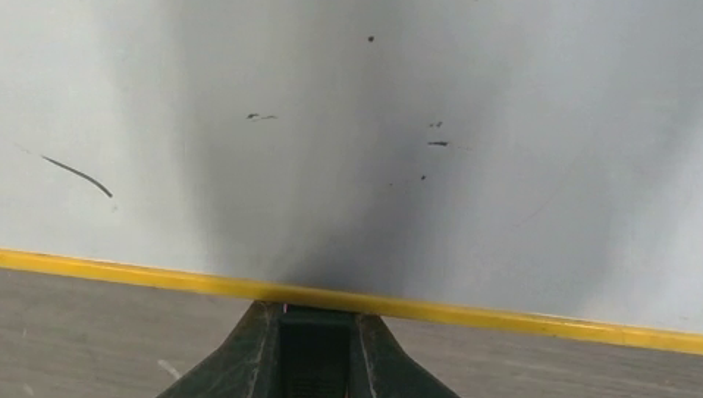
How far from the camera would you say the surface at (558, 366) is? 7.7in
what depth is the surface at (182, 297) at 7.5in
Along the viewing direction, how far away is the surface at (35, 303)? 7.6in
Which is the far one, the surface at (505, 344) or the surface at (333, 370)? the surface at (505, 344)
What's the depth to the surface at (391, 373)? 3.9in
